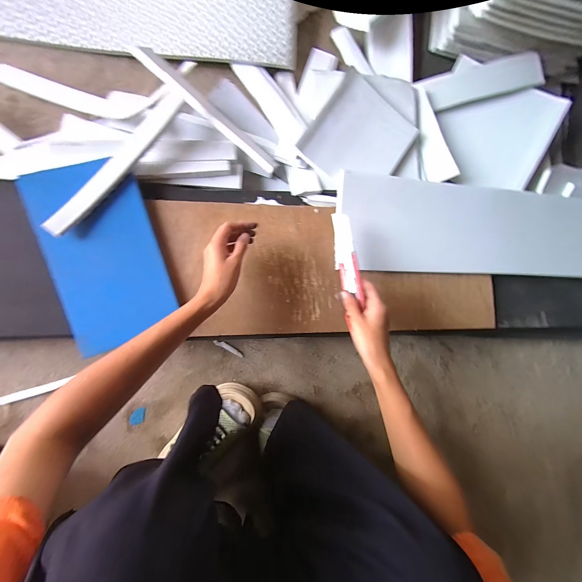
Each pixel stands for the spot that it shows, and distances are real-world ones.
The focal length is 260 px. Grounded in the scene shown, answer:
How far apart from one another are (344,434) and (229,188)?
0.53m

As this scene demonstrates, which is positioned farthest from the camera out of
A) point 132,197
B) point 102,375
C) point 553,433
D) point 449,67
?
point 553,433

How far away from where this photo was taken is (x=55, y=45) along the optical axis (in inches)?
18.38

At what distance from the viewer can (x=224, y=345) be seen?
1.700 ft

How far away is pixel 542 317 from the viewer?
0.51 m

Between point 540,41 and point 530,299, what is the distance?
1.724ft

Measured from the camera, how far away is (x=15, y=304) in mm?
468

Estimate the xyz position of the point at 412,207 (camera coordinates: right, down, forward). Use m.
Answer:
(0.231, -0.158, 0.490)

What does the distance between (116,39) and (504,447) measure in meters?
1.16

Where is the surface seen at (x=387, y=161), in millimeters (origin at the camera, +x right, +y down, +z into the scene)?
(173, -233, 465)

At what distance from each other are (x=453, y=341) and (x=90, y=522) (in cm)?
63.6

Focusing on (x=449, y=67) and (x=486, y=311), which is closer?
(x=486, y=311)

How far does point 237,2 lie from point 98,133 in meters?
0.36

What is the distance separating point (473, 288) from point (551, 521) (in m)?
0.62

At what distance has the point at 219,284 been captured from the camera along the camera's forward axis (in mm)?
339

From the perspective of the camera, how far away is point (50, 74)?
1.544ft

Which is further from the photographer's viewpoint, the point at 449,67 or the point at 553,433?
the point at 553,433

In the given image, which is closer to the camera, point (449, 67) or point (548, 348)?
point (449, 67)

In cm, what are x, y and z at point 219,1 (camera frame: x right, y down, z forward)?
(-13.2, -53.3, 47.5)

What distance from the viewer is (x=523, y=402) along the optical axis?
59.0 centimetres

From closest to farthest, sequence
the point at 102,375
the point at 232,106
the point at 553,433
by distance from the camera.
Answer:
the point at 102,375 → the point at 232,106 → the point at 553,433

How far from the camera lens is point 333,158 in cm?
44.8

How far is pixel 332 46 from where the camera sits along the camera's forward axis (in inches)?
21.11
